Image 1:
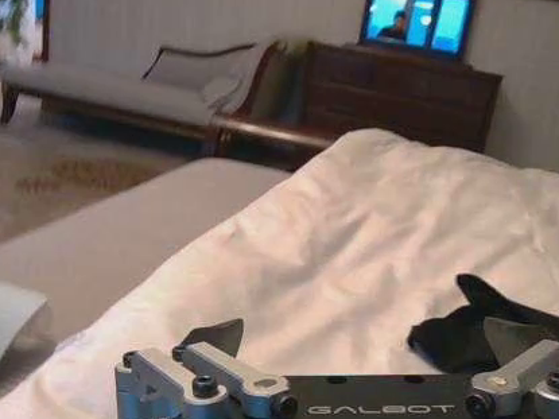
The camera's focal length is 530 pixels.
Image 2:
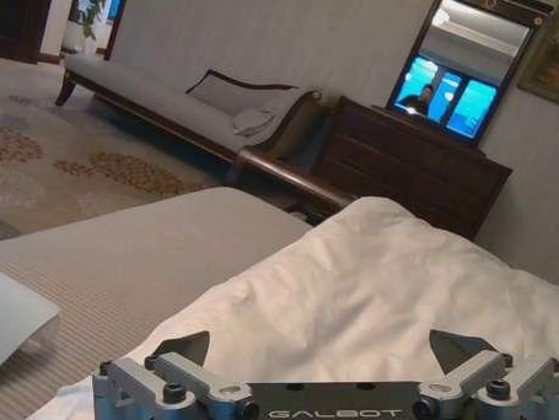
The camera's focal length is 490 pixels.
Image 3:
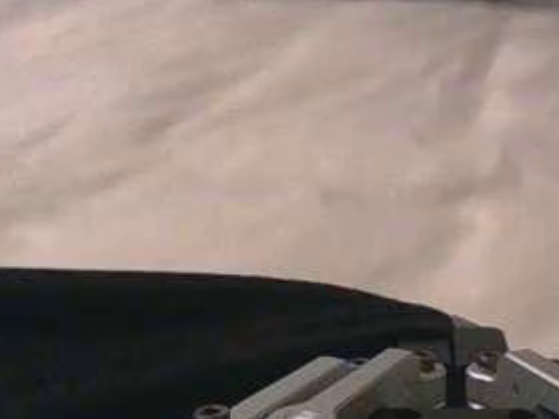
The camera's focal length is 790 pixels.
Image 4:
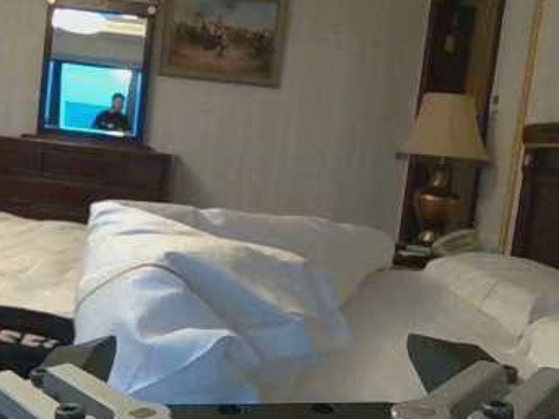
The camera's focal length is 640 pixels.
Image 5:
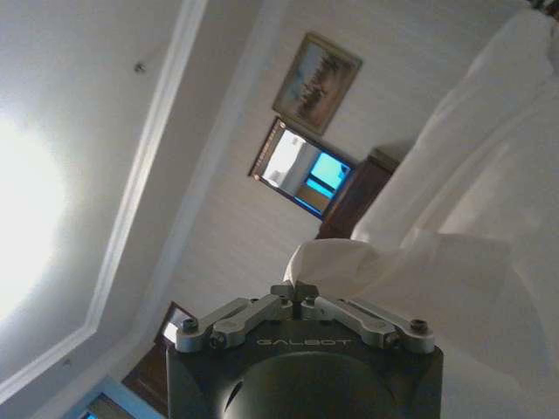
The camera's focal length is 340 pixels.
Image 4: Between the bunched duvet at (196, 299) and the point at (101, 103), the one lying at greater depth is the point at (101, 103).
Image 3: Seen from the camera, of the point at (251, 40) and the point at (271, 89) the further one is the point at (251, 40).
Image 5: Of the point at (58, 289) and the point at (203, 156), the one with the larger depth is the point at (203, 156).
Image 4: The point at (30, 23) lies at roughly 13.2 feet from the camera.
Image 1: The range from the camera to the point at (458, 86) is 9.7 feet.
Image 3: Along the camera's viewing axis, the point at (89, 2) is 4.3 feet out.
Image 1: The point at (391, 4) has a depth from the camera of 11.1 feet.
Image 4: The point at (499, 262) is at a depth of 7.5 feet.
